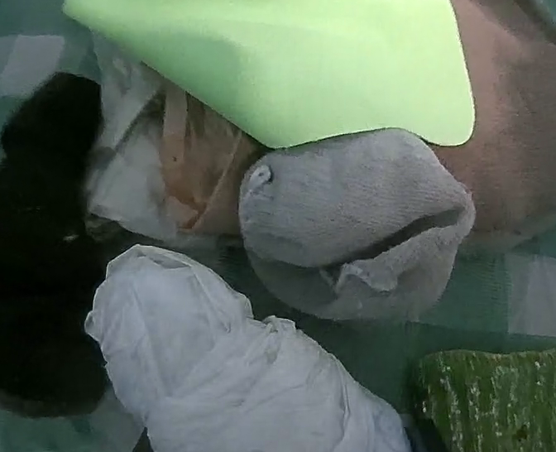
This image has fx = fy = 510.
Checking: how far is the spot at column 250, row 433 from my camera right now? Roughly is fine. around 3 in
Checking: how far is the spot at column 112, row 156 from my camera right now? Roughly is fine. around 5 in
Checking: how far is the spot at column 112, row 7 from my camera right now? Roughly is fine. around 5 in
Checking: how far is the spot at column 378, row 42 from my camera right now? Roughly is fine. around 5 in
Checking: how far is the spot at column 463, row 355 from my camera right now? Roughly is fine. around 6 in
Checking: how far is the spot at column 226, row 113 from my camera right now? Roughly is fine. around 5 in
